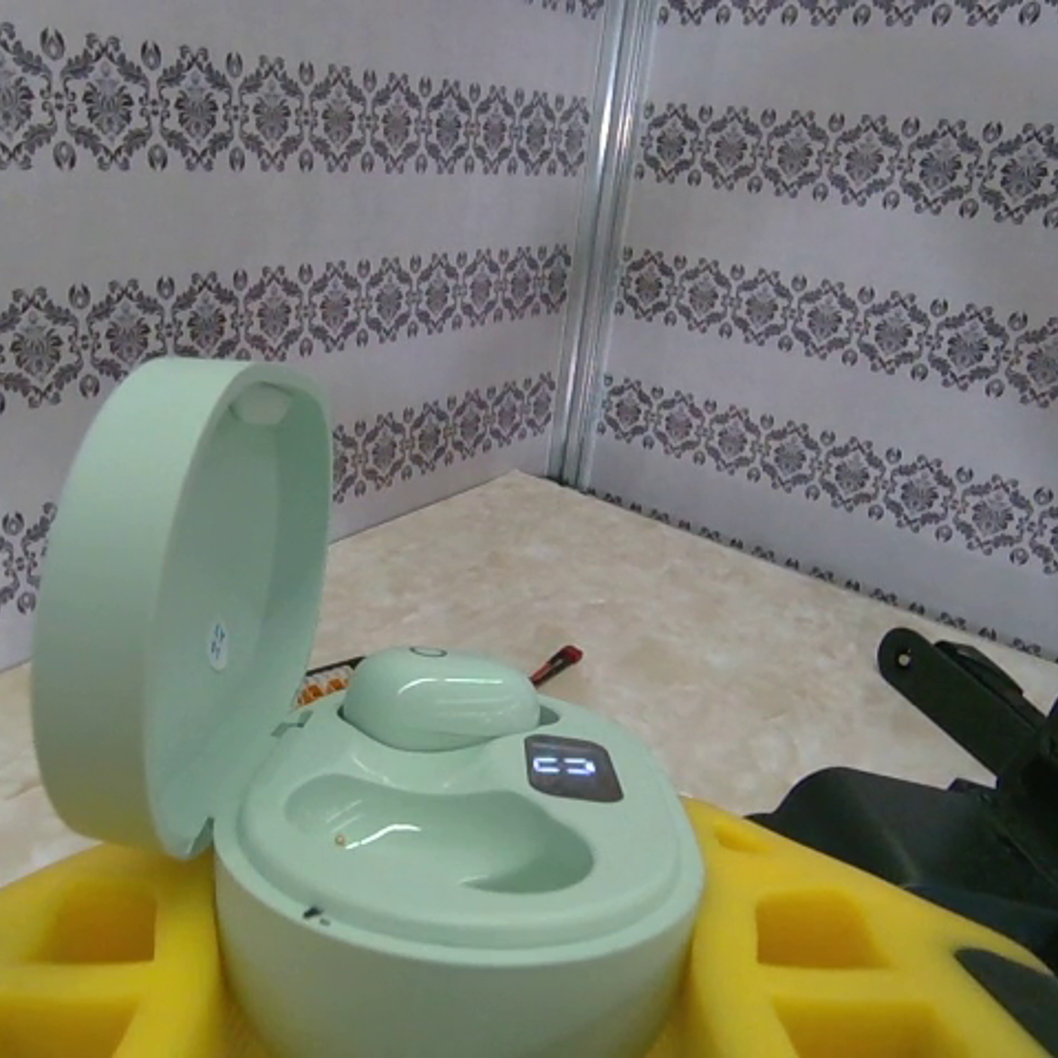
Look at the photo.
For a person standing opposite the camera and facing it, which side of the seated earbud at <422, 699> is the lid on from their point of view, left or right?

right

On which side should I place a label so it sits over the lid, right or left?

left

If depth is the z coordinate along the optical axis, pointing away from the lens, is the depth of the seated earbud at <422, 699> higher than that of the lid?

yes

